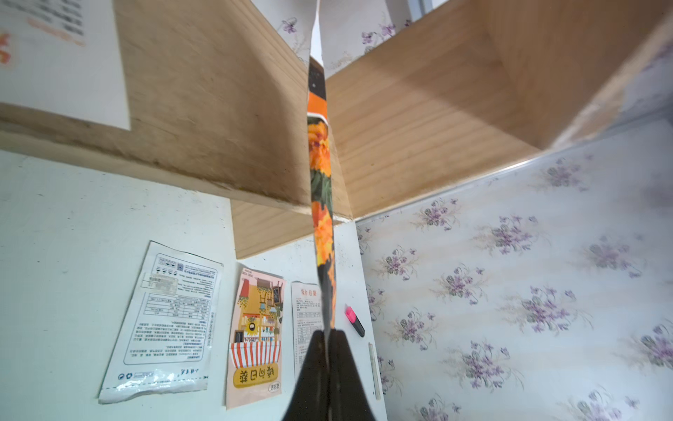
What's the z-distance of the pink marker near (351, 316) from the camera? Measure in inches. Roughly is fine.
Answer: 26in.
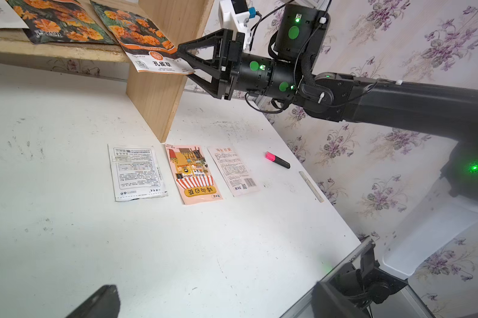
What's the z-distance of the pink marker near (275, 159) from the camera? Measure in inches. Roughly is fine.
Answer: 29in.
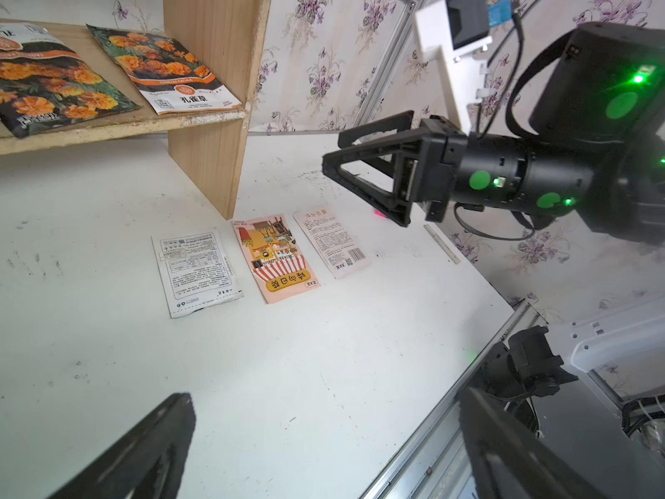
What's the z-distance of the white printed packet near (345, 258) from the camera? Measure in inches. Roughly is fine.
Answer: 23in.
